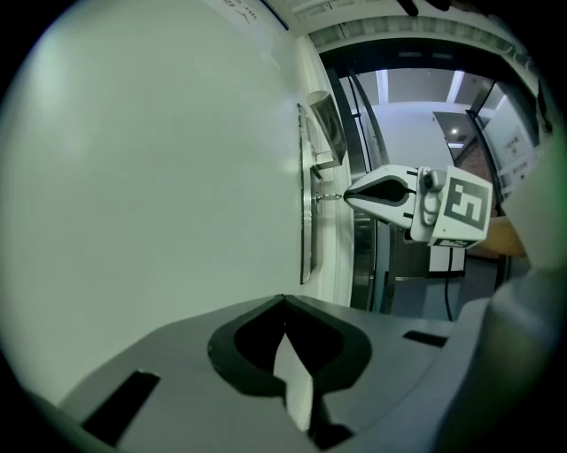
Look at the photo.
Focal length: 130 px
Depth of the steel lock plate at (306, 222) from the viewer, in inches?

Roughly 7.7 inches from the viewpoint.

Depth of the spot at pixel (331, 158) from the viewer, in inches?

Roughly 7.9 inches from the viewpoint.

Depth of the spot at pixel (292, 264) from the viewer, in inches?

Roughly 6.6 inches from the viewpoint.

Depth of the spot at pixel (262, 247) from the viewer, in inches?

Roughly 4.9 inches from the viewpoint.

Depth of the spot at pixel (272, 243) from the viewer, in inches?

Roughly 5.4 inches from the viewpoint.

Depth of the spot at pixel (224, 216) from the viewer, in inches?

Roughly 3.8 inches from the viewpoint.

